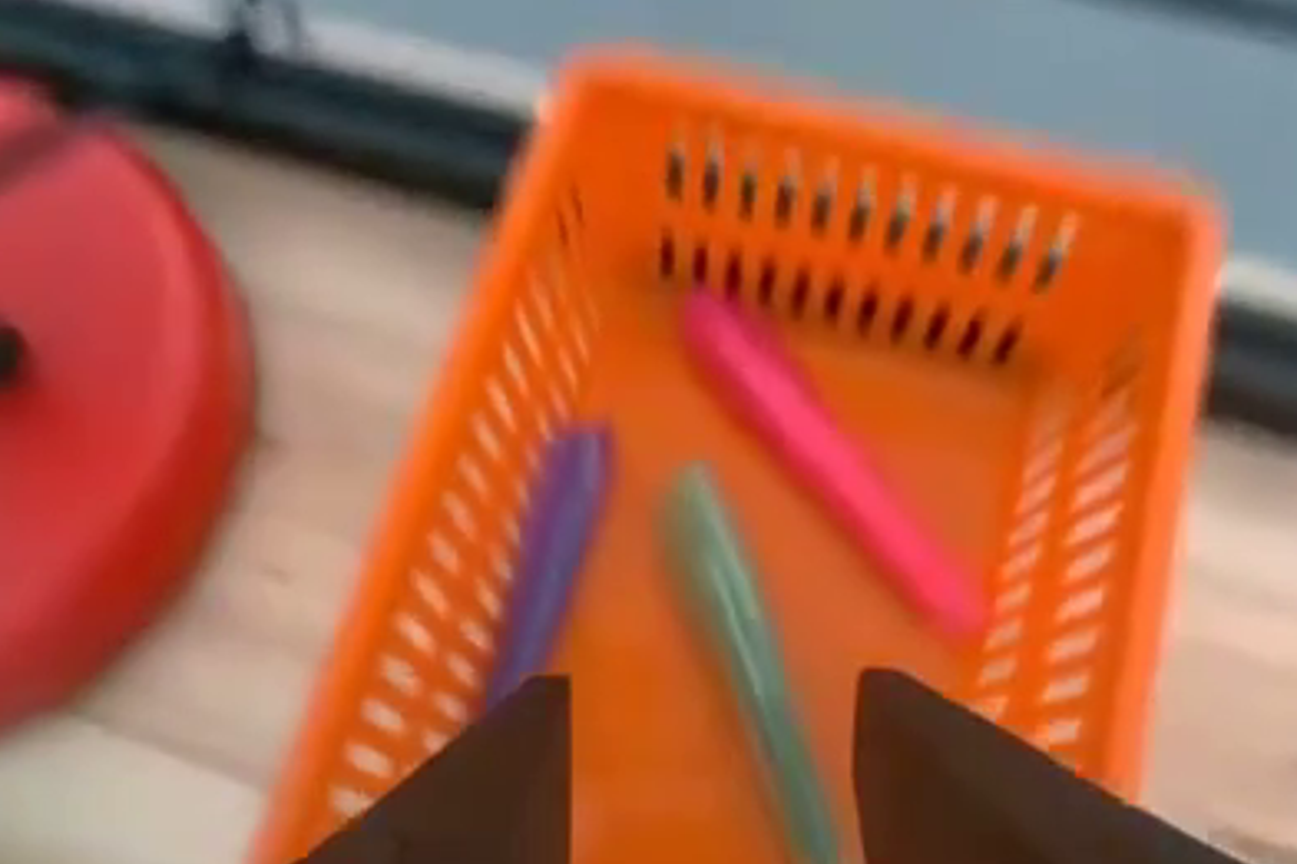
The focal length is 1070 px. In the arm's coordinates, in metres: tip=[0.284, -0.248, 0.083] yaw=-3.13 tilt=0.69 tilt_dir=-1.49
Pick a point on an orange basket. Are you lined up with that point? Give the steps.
Orange basket: at (974, 273)
Where the gripper would land, going straight down: (700, 798)
Error right in the image ≈ 0.054 m
Error up in the image ≈ 0.095 m
Image right, in the arm's axes = (cos(yaw), sin(yaw)) = (cos(-3.13), sin(-3.13)) = (-1.000, -0.012)
Image up, in the arm's axes = (-sin(yaw), cos(yaw)) = (0.012, -1.000)
Move = error right × image right + error up × image up = 0.054 × (-1.000, -0.012) + 0.095 × (0.012, -1.000) = (-0.053, -0.096) m
Goal = tip + move = (0.284, -0.248) + (-0.053, -0.096) = (0.231, -0.344) m
Distance to move = √((-0.053)² + (-0.096)²) = 0.110 m
Lined up (within 0.02 m)? 0.110 ≥ 0.02, so no
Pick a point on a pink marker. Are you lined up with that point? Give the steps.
Pink marker: at (732, 345)
Where the gripper would land, going straight down: (700, 798)
Error right in the image ≈ 0.008 m
Error up in the image ≈ 0.090 m
Image right, in the arm's axes = (cos(yaw), sin(yaw)) = (cos(-3.13), sin(-3.13)) = (-1.000, -0.012)
Image up, in the arm's axes = (-sin(yaw), cos(yaw)) = (0.012, -1.000)
Move = error right × image right + error up × image up = 0.008 × (-1.000, -0.012) + 0.090 × (0.012, -1.000) = (-0.007, -0.090) m
Goal = tip + move = (0.284, -0.248) + (-0.007, -0.090) = (0.277, -0.338) m
Distance to move = √((-0.007)² + (-0.090)²) = 0.090 m
Lined up (within 0.02 m)? 0.090 ≥ 0.02, so no
